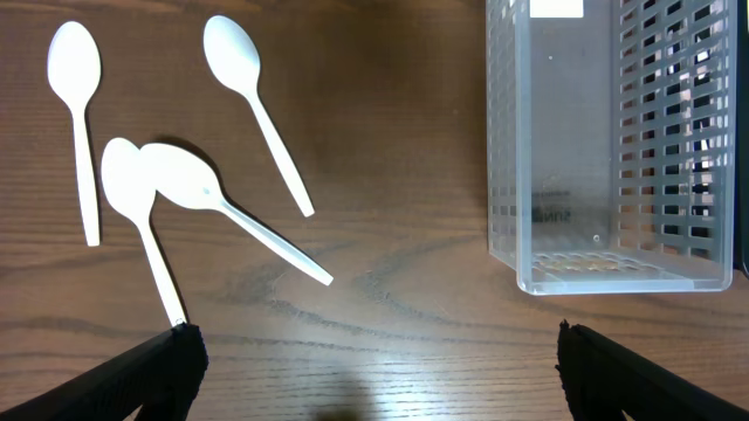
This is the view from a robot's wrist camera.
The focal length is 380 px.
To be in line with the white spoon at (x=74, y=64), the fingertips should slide 9 inches left.
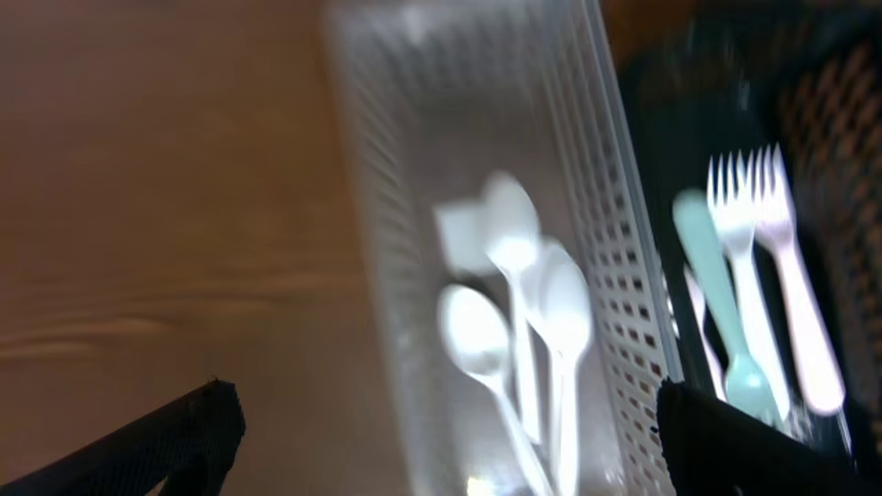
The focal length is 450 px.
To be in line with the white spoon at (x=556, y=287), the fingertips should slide 3 inches right.
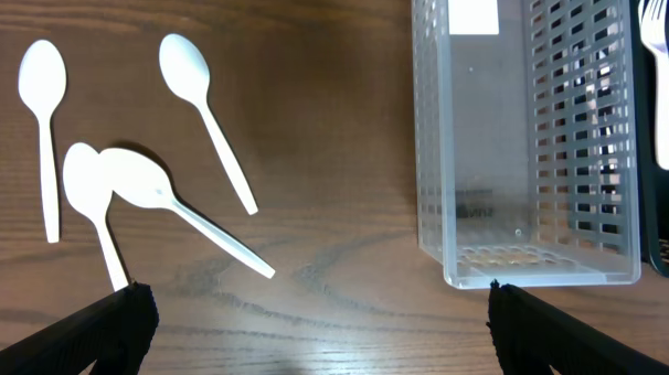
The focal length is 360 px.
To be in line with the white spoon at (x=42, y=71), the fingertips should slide 9 inches left.
